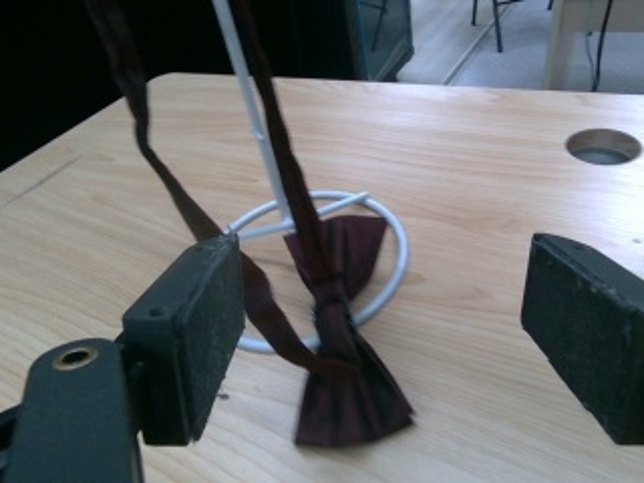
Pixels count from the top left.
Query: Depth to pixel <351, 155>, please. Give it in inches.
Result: 14.2
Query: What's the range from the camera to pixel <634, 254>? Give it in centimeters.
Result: 23.0
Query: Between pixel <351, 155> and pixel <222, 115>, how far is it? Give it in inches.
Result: 7.1
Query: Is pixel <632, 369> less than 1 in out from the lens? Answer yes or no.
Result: No
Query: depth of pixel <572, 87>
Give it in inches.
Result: 57.4
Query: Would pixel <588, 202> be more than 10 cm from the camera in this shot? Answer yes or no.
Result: Yes
